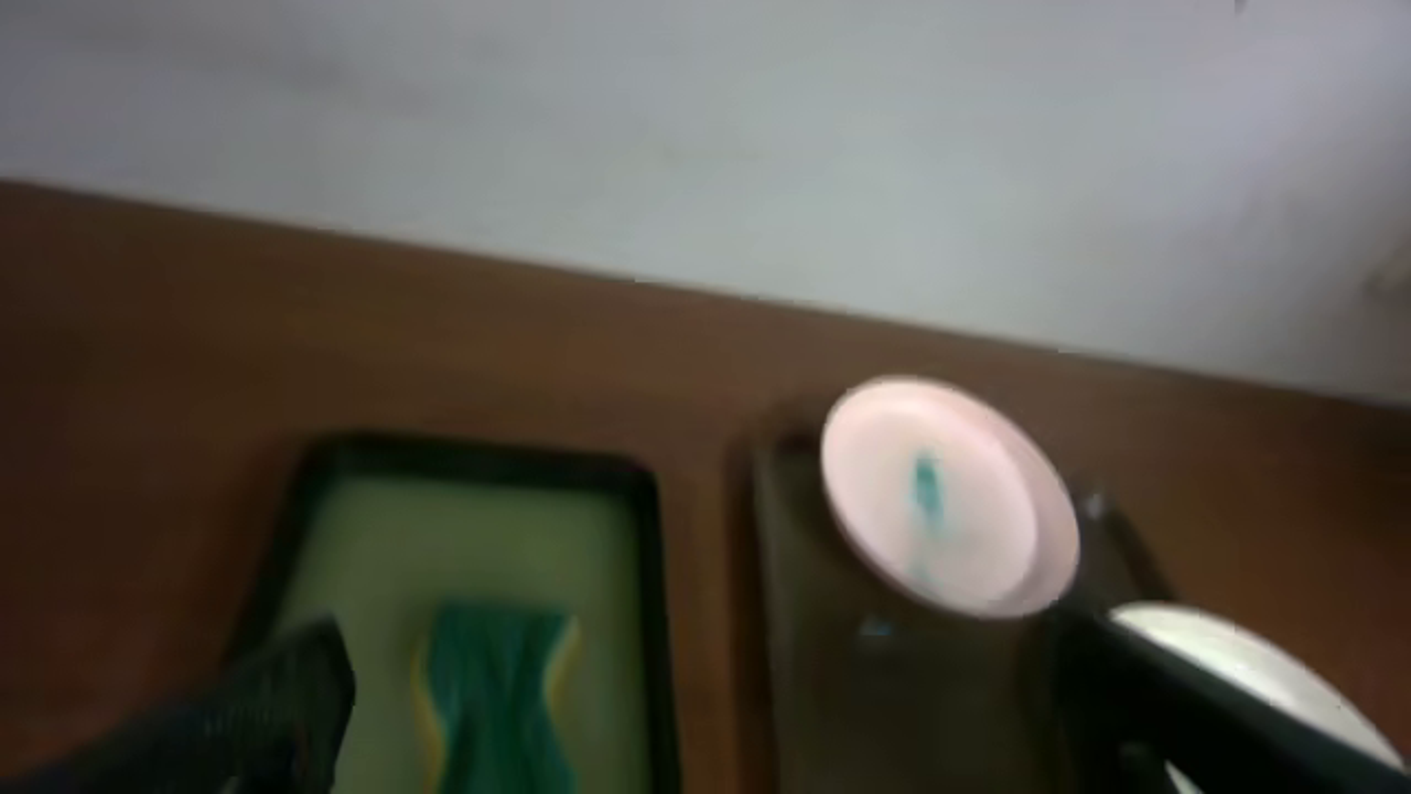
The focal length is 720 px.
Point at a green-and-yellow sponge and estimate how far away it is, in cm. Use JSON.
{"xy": [497, 649], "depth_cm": 32.5}
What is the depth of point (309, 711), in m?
0.09
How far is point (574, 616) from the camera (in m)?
0.38
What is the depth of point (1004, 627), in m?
0.45
